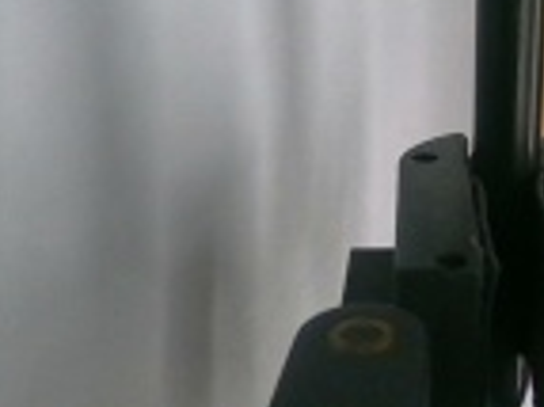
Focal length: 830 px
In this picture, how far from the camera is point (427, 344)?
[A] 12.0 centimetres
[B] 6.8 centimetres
B
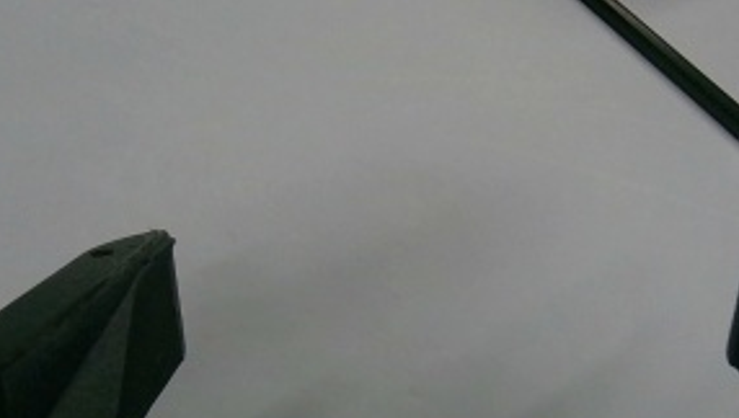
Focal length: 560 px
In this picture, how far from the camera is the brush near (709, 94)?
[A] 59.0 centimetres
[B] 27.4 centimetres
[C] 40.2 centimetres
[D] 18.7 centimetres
D
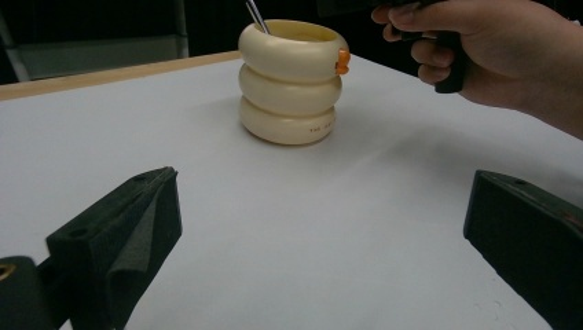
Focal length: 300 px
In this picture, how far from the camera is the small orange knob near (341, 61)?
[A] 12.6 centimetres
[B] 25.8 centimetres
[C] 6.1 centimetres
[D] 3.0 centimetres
B
